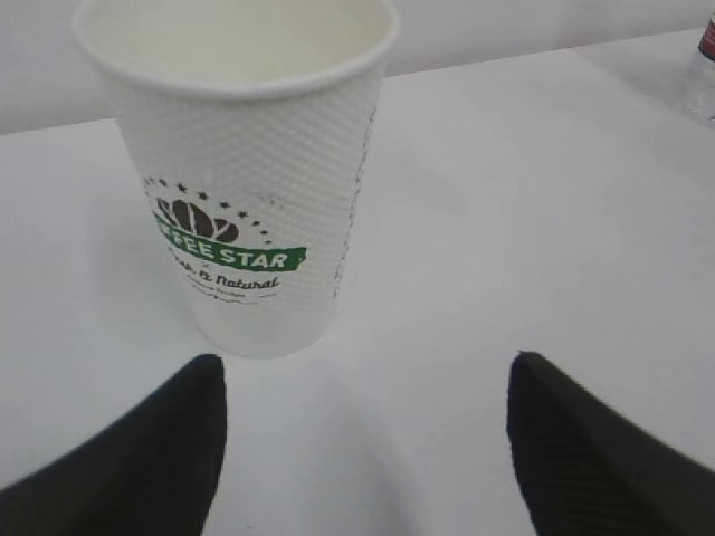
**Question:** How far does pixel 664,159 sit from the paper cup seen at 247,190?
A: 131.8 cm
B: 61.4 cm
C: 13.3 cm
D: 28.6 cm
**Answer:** D: 28.6 cm

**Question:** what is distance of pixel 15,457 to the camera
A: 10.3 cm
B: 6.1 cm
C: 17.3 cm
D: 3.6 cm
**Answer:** C: 17.3 cm

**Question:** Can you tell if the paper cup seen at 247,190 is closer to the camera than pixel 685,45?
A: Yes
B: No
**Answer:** A: Yes

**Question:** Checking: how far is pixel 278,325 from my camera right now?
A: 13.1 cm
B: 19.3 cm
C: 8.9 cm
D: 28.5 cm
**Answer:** B: 19.3 cm

